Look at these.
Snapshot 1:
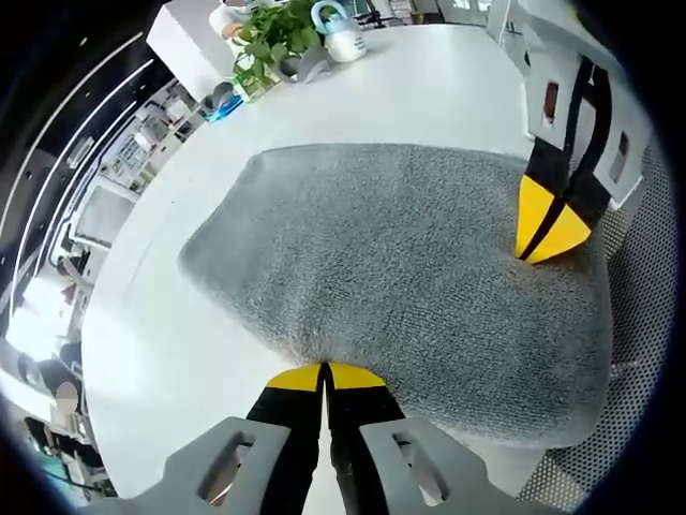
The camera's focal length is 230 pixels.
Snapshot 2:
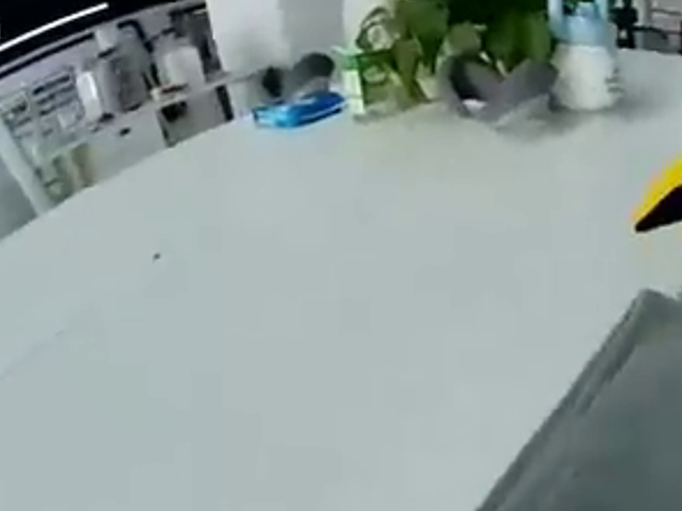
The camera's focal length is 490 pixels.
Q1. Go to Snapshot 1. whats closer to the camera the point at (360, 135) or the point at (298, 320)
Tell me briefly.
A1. The point at (298, 320) is the nearer one.

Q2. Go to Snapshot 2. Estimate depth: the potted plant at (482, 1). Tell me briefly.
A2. Around 57.5 centimetres.

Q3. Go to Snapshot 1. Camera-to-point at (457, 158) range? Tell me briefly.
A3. Close to 14.6 centimetres.

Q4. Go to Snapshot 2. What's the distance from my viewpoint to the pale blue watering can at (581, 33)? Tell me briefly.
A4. That's 55.1 centimetres.

